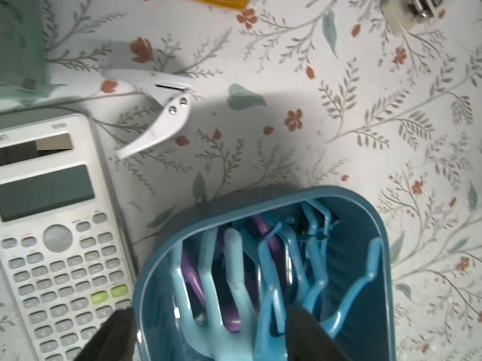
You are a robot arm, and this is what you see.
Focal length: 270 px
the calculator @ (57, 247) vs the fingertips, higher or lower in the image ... higher
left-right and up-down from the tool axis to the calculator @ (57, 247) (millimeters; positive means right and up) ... [-99, -34]
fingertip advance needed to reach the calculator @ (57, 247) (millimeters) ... 75
